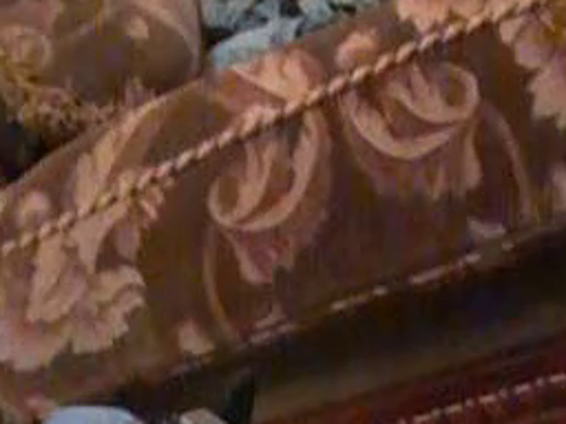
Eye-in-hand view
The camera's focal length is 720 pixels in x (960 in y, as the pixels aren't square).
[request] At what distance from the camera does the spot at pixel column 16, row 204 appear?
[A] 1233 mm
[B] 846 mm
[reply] B
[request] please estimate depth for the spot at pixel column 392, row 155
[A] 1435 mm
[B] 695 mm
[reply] B
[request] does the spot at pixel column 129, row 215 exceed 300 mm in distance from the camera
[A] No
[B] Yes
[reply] B
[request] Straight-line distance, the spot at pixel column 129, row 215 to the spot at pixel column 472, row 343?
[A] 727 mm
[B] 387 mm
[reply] B
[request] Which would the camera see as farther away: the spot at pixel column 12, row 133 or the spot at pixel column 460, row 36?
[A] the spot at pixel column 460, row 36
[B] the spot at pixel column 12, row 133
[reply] B
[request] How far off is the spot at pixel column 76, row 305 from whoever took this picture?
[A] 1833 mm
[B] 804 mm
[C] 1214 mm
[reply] B
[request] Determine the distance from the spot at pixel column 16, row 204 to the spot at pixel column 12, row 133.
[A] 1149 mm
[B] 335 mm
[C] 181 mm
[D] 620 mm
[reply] C
